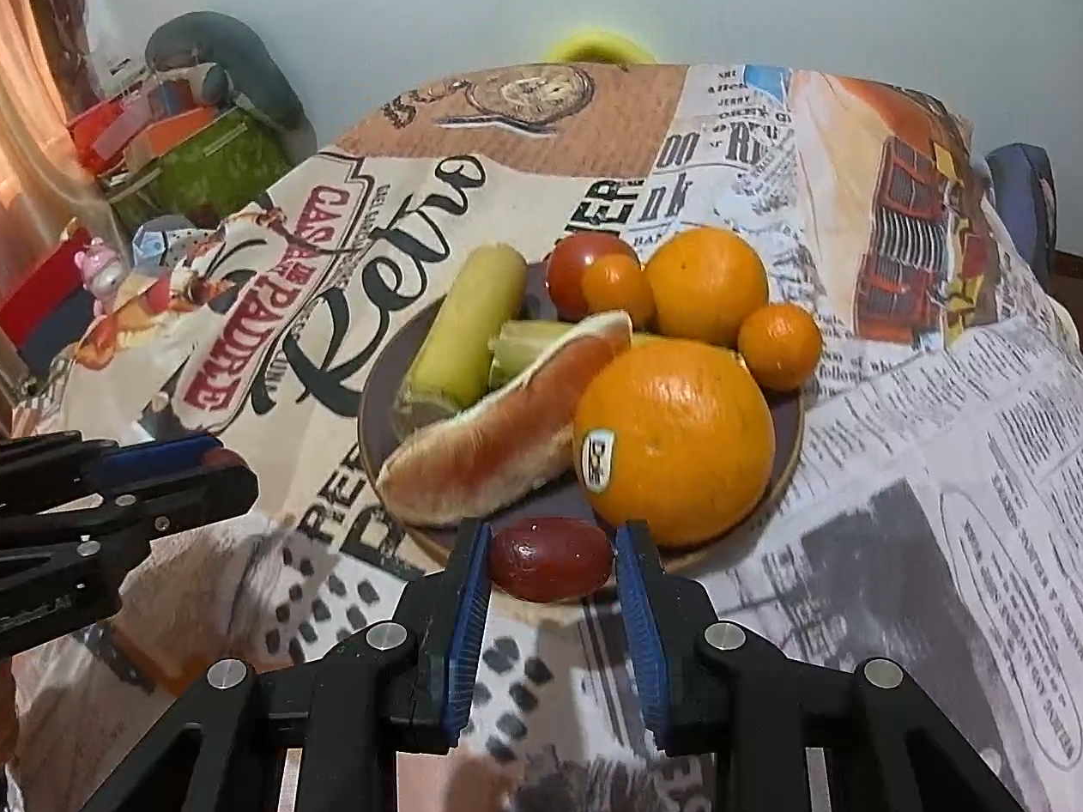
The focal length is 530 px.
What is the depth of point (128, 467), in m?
0.15
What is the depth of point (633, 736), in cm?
14.4
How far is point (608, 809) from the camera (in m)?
0.13
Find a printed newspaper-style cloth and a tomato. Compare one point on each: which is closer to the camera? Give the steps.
Printed newspaper-style cloth: pixel (971, 519), depth ≈ 16.3 cm
Tomato: pixel (565, 263), depth ≈ 25.1 cm
Comparison: 16.3 < 25.1
Answer: printed newspaper-style cloth
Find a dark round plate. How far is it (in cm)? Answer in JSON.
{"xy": [561, 499], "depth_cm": 20.5}
